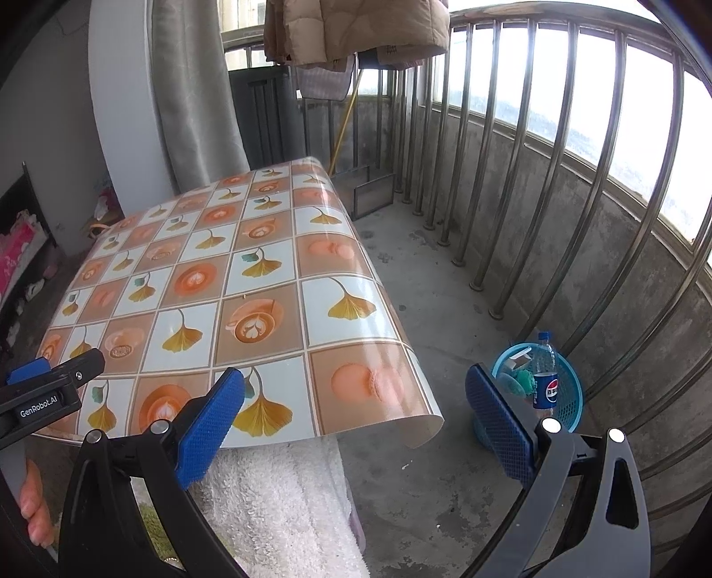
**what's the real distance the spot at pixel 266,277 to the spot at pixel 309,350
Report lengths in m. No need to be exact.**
0.13 m

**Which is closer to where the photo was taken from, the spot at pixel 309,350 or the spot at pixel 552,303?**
the spot at pixel 309,350

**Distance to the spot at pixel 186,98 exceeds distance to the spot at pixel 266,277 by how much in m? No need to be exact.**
0.31 m

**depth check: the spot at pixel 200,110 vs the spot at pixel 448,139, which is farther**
the spot at pixel 448,139

